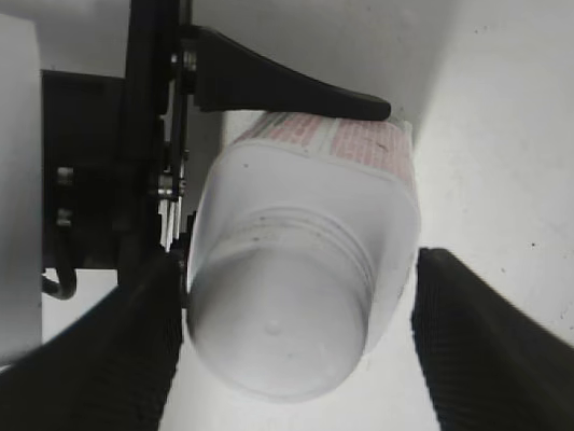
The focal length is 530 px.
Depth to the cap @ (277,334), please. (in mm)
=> 110
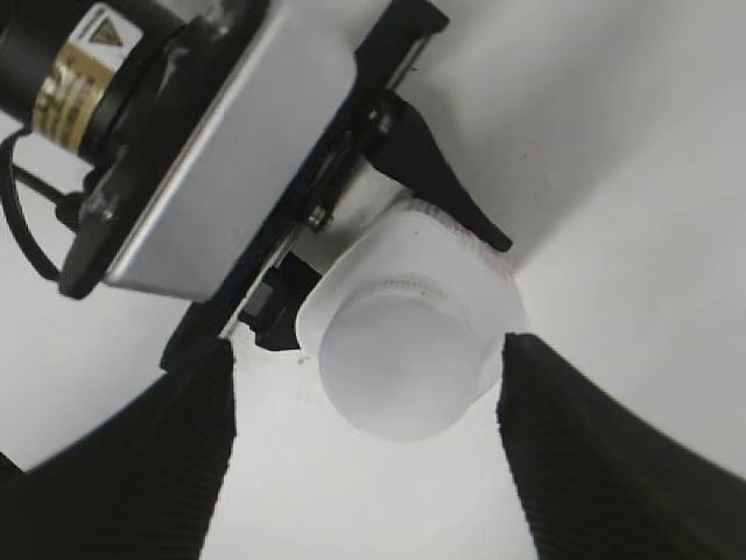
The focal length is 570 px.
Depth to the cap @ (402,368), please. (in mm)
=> 134
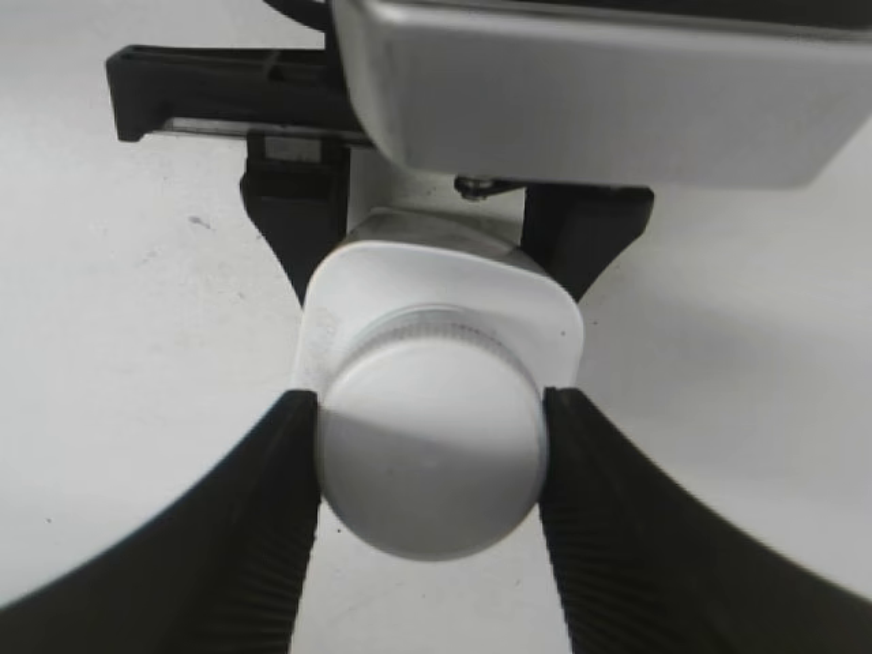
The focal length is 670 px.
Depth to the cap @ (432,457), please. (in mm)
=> 106
